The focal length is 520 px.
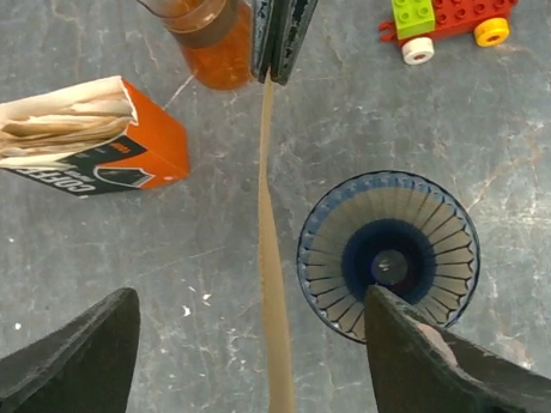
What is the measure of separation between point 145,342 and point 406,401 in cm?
45.1

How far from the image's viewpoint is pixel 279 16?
139mm

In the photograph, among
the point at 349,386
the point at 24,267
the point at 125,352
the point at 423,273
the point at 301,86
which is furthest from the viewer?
the point at 24,267

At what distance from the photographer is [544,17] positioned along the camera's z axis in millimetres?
479

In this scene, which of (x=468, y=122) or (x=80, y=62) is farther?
(x=80, y=62)

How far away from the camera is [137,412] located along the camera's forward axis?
50.0 cm

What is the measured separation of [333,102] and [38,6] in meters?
0.39

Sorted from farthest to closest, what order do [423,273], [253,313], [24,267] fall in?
[24,267], [253,313], [423,273]

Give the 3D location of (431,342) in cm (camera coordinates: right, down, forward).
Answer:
(3.0, 2.6, 9.9)

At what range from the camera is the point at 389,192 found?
301 mm

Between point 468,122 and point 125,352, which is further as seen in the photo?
point 468,122

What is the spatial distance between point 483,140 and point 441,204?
215 millimetres

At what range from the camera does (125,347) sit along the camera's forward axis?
12.4cm

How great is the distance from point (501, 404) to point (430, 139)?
1.436 feet

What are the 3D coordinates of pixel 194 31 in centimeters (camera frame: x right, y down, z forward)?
(-7.0, -14.9, 44.8)

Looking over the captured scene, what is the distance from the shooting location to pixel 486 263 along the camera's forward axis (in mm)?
449

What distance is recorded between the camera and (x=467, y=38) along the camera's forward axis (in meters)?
0.49

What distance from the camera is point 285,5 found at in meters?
0.14

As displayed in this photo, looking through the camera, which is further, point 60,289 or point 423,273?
point 60,289

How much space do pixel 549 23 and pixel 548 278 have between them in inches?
8.94

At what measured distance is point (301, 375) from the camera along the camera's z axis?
18.39 inches

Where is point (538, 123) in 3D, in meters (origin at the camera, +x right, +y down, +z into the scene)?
(0.228, -0.071, 0.462)

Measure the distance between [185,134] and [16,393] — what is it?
0.48 metres
